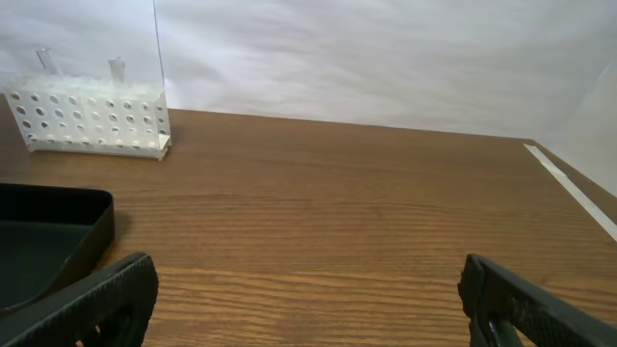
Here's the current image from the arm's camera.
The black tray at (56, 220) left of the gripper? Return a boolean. true
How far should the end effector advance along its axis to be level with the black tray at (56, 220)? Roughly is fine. Close to 0.16 m.
